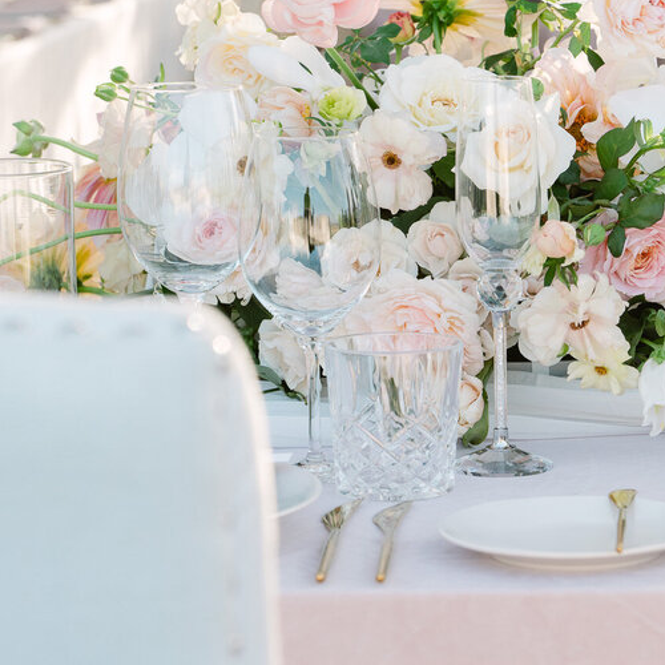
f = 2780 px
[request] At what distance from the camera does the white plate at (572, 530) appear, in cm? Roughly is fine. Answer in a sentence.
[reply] The distance between the camera and the white plate at (572, 530) comes out to 168 centimeters.
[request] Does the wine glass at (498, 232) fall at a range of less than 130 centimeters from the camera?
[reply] Nope
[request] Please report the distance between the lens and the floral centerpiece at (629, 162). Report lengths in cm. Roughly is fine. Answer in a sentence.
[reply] The floral centerpiece at (629, 162) appears at a camera distance of 191 centimeters.
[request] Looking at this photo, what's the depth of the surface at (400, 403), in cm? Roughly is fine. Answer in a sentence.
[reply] The surface at (400, 403) is at a depth of 177 centimeters.
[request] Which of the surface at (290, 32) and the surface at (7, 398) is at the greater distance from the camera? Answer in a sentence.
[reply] Of the surface at (290, 32) and the surface at (7, 398), the one sitting further away is the surface at (290, 32).
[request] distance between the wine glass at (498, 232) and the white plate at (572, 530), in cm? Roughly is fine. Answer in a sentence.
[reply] Taking depth into account, the wine glass at (498, 232) and the white plate at (572, 530) are 21 centimeters apart.
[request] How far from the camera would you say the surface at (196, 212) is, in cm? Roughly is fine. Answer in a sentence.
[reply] From where the picture was taken, the surface at (196, 212) is about 175 centimeters away.
